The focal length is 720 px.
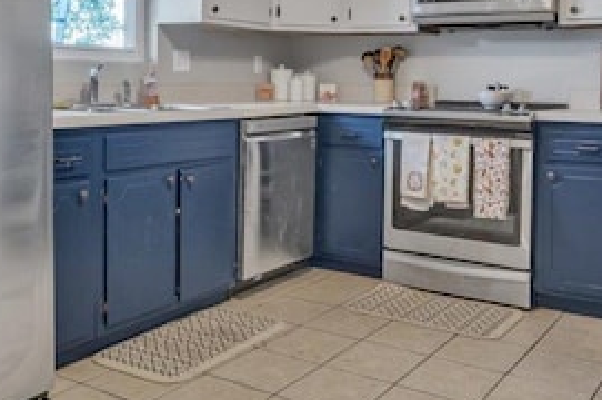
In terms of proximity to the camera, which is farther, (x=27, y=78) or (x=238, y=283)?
(x=238, y=283)

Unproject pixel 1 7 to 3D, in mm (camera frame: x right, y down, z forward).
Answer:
(-898, -579, 2119)

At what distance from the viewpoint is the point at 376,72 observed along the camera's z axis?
4434 mm

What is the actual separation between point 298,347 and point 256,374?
302 millimetres

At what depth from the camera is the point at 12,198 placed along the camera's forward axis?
2230 mm

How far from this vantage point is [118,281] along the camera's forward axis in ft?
9.76

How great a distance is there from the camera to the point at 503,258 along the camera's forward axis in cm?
352

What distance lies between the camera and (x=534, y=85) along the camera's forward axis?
157 inches

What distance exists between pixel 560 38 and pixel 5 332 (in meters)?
3.11

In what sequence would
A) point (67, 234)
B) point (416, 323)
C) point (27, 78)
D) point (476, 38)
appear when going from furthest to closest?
1. point (476, 38)
2. point (416, 323)
3. point (67, 234)
4. point (27, 78)

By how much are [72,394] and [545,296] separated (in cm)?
216

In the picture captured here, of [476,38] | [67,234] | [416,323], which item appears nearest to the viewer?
[67,234]

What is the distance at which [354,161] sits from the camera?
156 inches

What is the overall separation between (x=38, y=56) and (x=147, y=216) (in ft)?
3.26

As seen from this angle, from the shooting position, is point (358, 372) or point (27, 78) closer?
point (27, 78)

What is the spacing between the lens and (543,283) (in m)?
3.48

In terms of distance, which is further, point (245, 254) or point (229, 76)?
point (229, 76)

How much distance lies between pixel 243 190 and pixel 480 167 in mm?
1173

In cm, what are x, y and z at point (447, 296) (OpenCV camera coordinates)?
(74, 47, 370)

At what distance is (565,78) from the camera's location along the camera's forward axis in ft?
12.8

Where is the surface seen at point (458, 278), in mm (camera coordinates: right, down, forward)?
(794, 383, 3660)

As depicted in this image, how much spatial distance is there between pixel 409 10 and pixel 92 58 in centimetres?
179

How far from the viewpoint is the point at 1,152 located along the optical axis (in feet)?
7.15
